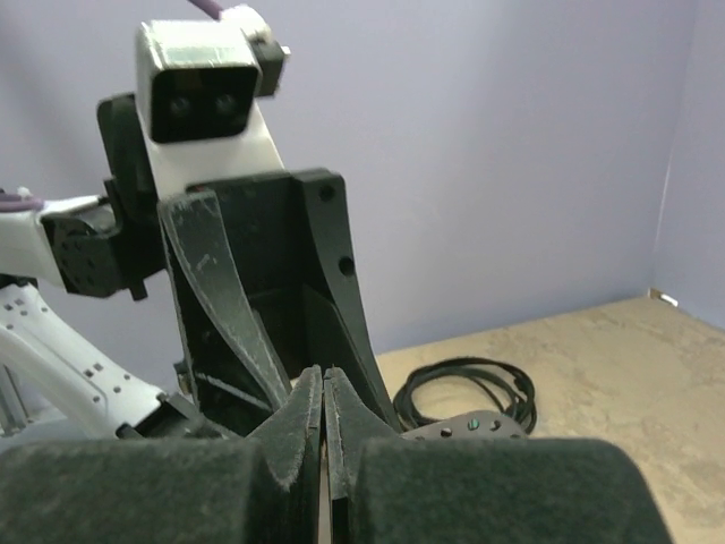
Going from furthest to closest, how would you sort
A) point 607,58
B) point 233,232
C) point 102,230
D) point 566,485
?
1. point 607,58
2. point 102,230
3. point 233,232
4. point 566,485

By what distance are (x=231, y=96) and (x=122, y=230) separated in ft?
0.47

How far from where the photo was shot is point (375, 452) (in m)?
0.04

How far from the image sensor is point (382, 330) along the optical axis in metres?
0.79

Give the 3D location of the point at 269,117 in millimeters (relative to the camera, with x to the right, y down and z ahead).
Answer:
(-122, -200, 632)

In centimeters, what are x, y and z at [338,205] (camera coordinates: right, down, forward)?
(-1.1, -2.9, 21.4)

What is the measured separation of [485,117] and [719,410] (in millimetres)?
466

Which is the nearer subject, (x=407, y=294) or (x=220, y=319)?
(x=220, y=319)

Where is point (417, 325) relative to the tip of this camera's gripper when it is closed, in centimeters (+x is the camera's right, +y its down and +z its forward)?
(9.8, 5.8, 65.2)

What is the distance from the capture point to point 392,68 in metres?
0.65

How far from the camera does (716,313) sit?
0.78 m

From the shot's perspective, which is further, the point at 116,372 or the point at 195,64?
the point at 116,372

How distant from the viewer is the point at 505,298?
2.716ft

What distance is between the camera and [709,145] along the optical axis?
2.454 feet

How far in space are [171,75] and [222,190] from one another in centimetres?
4.7

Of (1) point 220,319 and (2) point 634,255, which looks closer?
(1) point 220,319

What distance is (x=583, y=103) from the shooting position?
746 millimetres

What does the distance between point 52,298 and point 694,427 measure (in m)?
0.81

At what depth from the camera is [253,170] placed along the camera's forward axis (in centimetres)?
21.4

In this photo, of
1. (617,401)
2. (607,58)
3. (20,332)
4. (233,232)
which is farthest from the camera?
(607,58)

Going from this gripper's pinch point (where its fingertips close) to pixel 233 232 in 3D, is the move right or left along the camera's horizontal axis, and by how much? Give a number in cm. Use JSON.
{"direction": "left", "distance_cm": 4.3}

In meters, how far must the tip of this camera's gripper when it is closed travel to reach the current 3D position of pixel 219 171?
0.11

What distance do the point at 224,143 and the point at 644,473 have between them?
1.729ft

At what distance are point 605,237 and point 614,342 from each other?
19.4 centimetres

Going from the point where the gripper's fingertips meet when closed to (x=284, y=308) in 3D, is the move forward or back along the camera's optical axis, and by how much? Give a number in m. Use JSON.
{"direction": "forward", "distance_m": 0.078}

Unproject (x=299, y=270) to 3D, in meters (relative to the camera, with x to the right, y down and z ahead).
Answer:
(-0.029, -0.001, 0.225)

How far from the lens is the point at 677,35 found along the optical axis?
29.38 inches
